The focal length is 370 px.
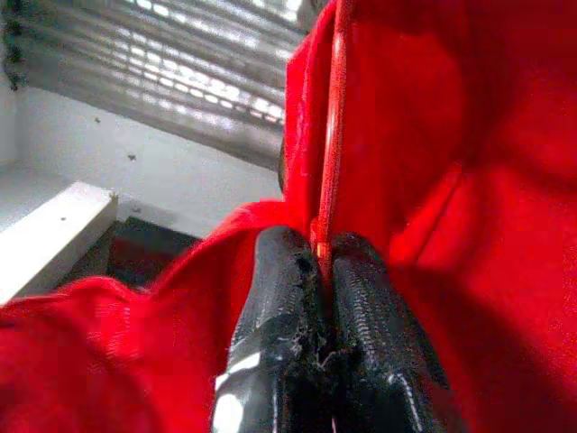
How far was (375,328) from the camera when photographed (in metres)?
0.061

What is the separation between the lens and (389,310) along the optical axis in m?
0.064

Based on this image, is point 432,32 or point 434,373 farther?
point 432,32

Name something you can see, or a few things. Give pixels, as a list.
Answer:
- hanger [335,117]

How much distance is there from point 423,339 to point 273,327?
0.085ft

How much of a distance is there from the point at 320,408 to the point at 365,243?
38mm

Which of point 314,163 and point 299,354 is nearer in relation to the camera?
point 299,354

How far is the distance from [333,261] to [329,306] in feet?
0.038

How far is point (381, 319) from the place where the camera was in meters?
0.063

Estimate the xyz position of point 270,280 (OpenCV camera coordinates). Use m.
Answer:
(-0.004, 0.012, 0.067)

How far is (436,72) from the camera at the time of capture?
0.136 meters

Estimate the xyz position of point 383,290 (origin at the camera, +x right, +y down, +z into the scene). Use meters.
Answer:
(0.018, 0.015, 0.068)

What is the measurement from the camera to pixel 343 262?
7.7 centimetres

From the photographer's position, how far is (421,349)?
59 millimetres

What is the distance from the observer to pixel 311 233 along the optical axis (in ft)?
0.295

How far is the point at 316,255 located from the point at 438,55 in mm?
101

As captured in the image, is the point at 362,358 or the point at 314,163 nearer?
the point at 362,358

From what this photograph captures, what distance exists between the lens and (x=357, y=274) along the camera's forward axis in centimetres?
7.2
